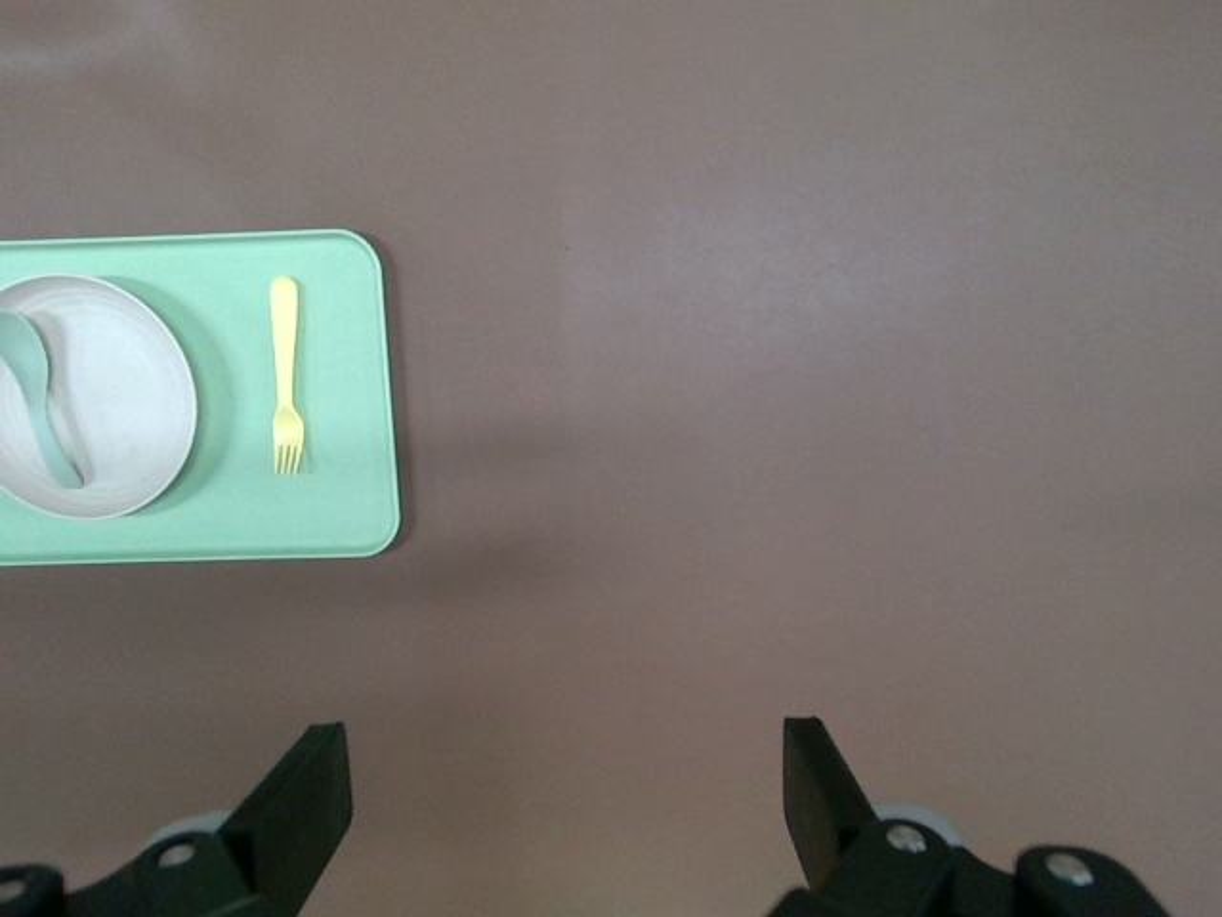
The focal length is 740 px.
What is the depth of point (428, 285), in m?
0.587
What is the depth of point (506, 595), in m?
0.626
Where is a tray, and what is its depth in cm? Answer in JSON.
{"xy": [226, 511], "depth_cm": 61.7}
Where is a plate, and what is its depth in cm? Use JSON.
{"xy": [121, 373], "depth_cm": 59.9}
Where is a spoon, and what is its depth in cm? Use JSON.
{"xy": [23, 348], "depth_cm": 58.3}
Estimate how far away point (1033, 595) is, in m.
0.616
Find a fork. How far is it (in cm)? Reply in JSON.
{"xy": [287, 421], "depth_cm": 60.4}
